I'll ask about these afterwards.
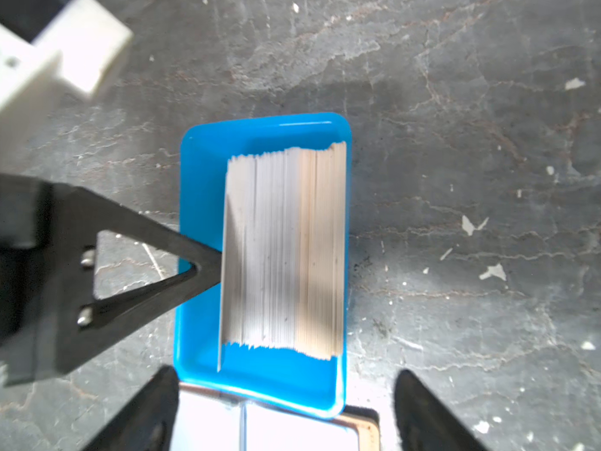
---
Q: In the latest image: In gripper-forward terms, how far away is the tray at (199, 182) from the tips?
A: 0.10m
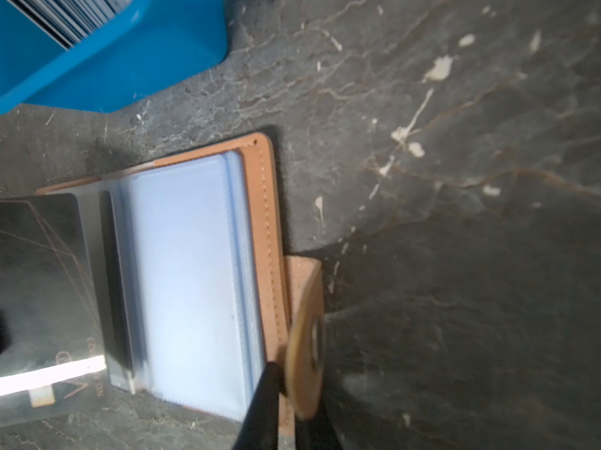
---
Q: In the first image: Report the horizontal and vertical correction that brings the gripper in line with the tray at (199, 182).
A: 0.05m left, 0.03m up
